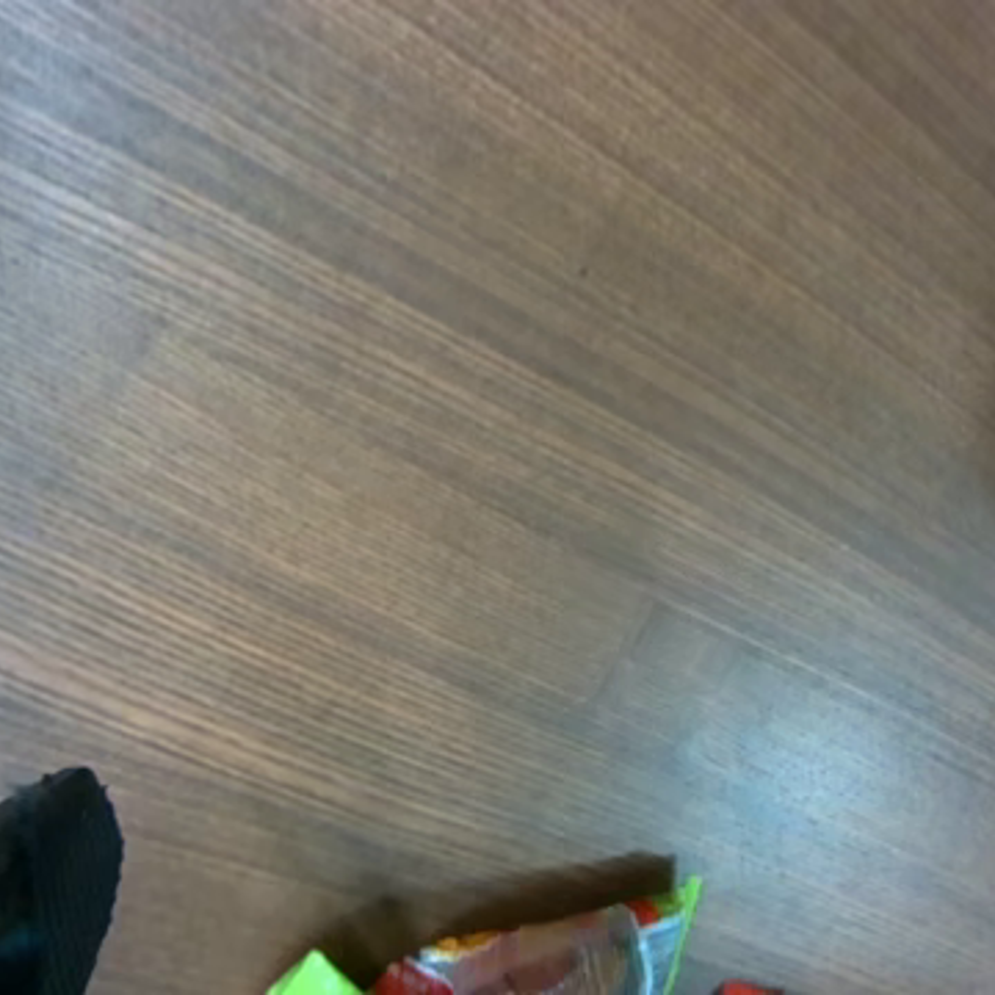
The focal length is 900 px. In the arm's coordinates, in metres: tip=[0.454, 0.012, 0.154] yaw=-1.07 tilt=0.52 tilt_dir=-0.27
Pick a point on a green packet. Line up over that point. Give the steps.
Green packet: pixel (603, 952)
Spot straight below the gripper: (340, 569)
Error right in the image ≈ 0.074 m
Error up in the image ≈ -0.118 m
Image right, in the arm's axes = (cos(yaw), sin(yaw)) = (cos(-1.07), sin(-1.07)) = (0.480, -0.877)
Image up, in the arm's axes = (-sin(yaw), cos(yaw)) = (0.877, 0.480)
Move = error right · image right + error up · image up = 0.074 · (0.480, -0.877) + (-0.118) · (0.877, 0.480) = (-0.068, -0.122) m
Goal = tip + move = (0.454, 0.012) + (-0.068, -0.122) = (0.386, -0.110) m
Length of the move = √((-0.068)² + (-0.122)²) = 0.140 m
Already lined up (within 0.02 m)? 0.140 ≥ 0.02, so no
